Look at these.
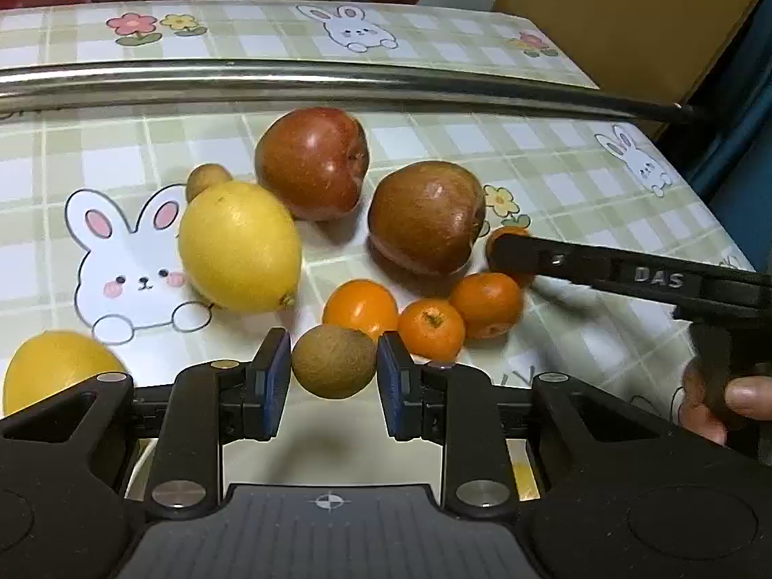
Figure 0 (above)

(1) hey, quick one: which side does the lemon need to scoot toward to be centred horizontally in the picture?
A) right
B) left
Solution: A)
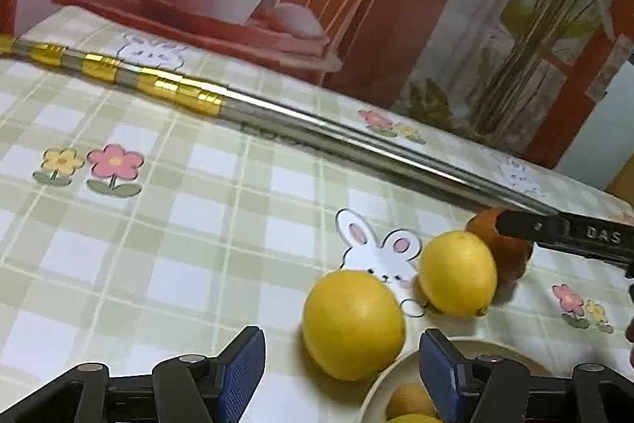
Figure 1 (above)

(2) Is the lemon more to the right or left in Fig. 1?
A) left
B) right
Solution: B)
